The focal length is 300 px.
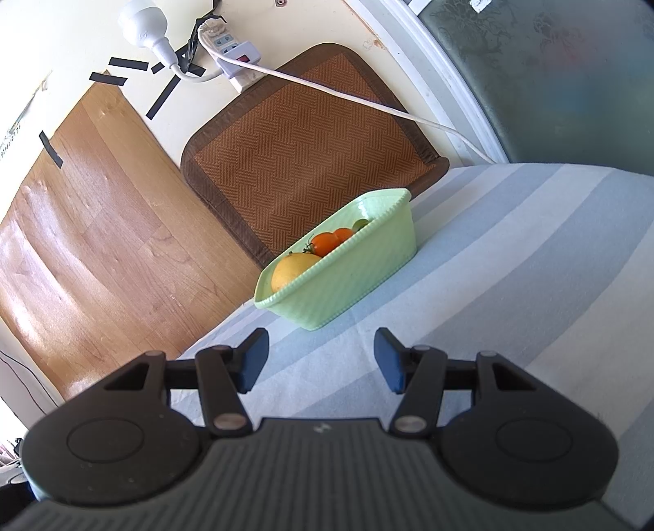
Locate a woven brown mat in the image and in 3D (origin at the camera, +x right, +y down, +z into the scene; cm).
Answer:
(302,155), at (-2.8, -18.1, 49.4)

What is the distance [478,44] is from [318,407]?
1.492 feet

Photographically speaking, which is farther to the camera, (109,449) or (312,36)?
(312,36)

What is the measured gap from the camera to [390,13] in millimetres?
398

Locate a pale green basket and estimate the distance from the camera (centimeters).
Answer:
(351, 282), 25.7 centimeters

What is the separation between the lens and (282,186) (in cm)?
50.7

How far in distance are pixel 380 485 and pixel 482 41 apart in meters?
0.45

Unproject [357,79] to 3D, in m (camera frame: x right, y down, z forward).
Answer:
(0.067, -0.324, 0.468)

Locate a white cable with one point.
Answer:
[368,102]

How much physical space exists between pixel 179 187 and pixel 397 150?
397 mm

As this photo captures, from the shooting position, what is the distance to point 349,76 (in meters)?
0.46

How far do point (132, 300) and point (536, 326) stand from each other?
665 mm

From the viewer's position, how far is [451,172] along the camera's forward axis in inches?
16.90

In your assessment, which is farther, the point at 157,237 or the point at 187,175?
the point at 157,237

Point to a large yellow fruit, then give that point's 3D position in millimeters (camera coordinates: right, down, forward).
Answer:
[292,266], at (-25, 4, 283)

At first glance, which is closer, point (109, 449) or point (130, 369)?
point (109, 449)

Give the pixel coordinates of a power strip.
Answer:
[236,54]

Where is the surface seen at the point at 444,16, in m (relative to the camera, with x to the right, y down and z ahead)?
(0.176, -0.344, 0.296)

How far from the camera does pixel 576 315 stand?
0.348 ft

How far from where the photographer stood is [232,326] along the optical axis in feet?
1.64

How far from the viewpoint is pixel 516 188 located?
23.6cm

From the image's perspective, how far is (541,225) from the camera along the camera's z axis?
17.4cm
